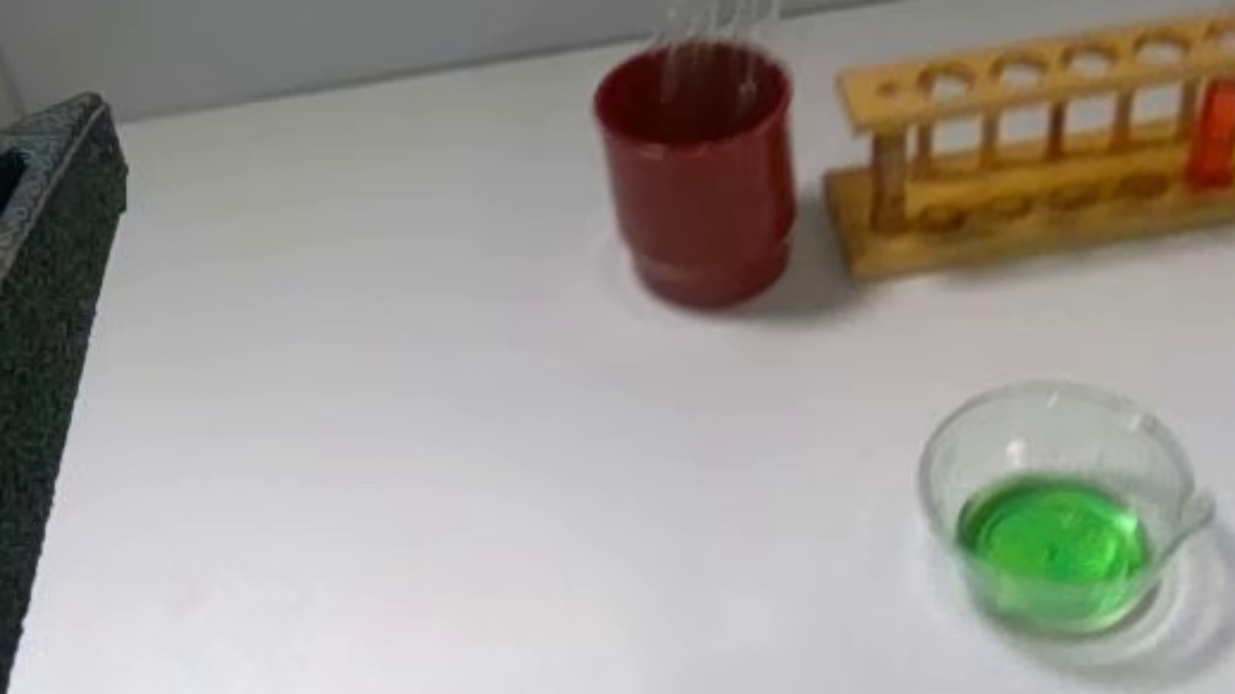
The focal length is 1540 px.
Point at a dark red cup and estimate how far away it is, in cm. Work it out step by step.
Location: (690, 106)
Endpoints: (688, 43), (703, 305)
Span in the image = √((703 - 688)² + (305 - 43)²) = 262 px
True span ≈ 11.0 cm
Depth = focal length × true span / span in the image = 1540 × 11.0 / 262 = 64.7 cm
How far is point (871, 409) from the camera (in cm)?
59.0
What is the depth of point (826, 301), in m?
0.639
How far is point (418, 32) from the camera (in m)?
0.825
